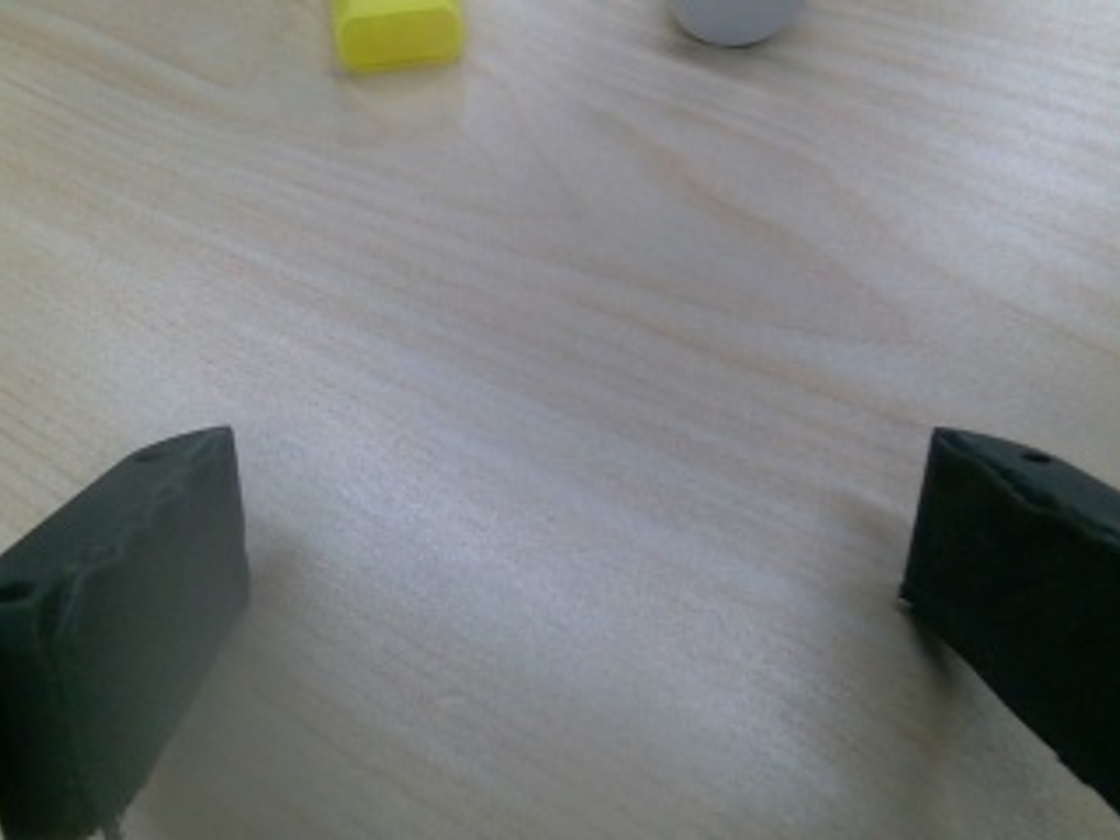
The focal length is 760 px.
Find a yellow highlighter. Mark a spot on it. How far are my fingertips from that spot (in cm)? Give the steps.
Where the fingertips would meet: at (570, 463), depth ≈ 11.2 cm
Yellow highlighter: at (425, 40), depth ≈ 14.2 cm
Ahead = object depth - fingertip depth = 14.2 - 11.2 = 3.0 cm
Right of the fingertips ≈ -2.5 cm
Down from the fingertips ≈ -7.7 cm
Distance = sqrt(ahead^2 + right^2 + down^2) = sqrt(3.0^2 + (-2.5)^2 + (-7.7)^2) = 8.6 cm
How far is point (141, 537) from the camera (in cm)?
6.7
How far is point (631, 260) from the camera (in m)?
0.125
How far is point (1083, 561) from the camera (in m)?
0.064
